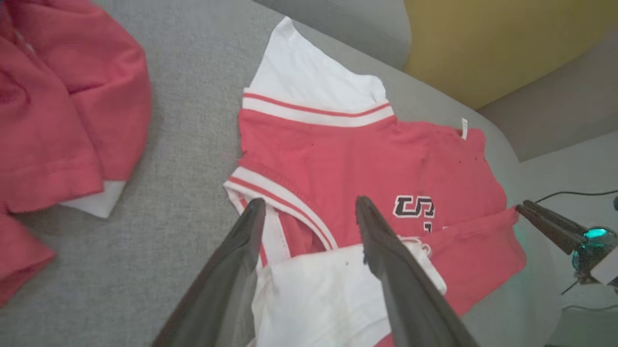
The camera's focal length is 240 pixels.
**Compute the depth of the spot at pixel x=244, y=171 in camera coordinates.
A) 4.2 inches
B) 2.1 inches
C) 3.0 inches
D) 6.0 inches**
D

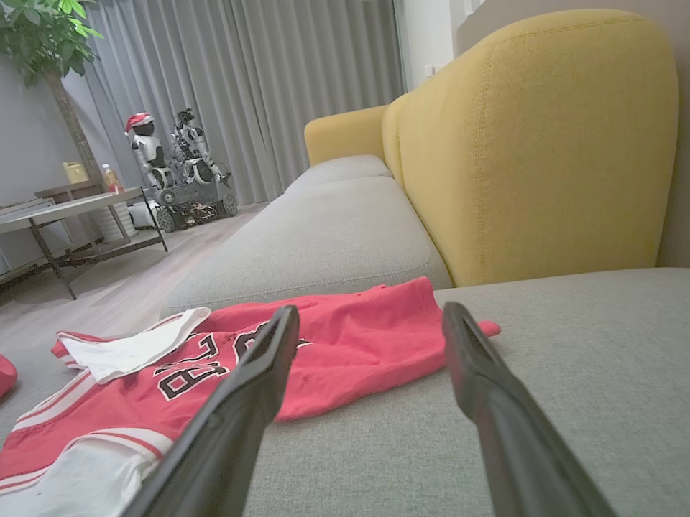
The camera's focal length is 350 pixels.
**Compute the depth of the low table seen at x=70, y=208 in camera coordinates.
A) 36.1 inches
B) 149.3 inches
C) 73.5 inches**
C

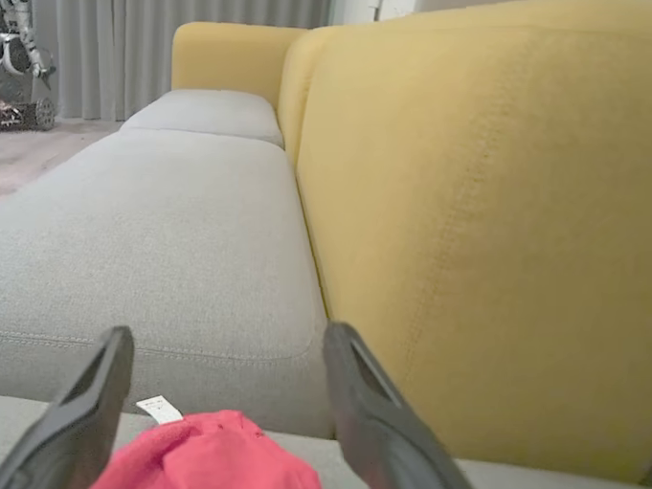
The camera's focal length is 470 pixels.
**Compute the depth of the jersey seen at x=222, y=485 in camera coordinates.
A) 5.0 inches
B) 9.7 inches**
B

